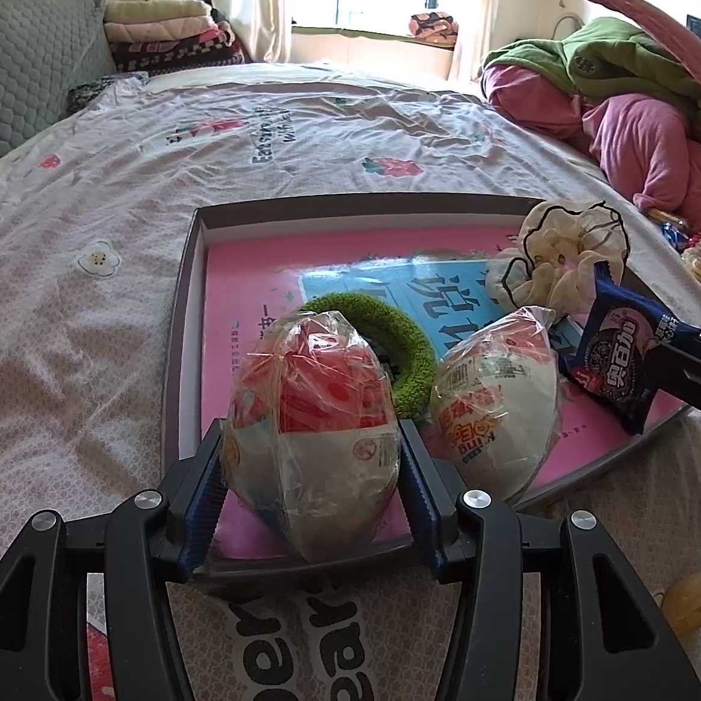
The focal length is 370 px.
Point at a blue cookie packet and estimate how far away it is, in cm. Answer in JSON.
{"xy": [624, 324], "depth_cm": 13.3}
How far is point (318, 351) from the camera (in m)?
0.101
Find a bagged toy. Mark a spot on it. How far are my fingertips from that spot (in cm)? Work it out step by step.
Where the fingertips would meet: at (316, 428), depth ≈ 13.1 cm
Bagged toy: at (310, 433), depth ≈ 8.8 cm
Forward = object depth - fingertip depth = 8.8 - 13.1 = -4.3 cm
Right of the fingertips ≈ -0.1 cm
Down from the fingertips ≈ -1.0 cm
Total distance = sqrt(forward^2 + right^2 + down^2) = sqrt((-4.3)^2 + (-0.1)^2 + (-1.0)^2) = 4.4 cm
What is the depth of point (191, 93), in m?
0.645
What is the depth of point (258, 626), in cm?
9.3
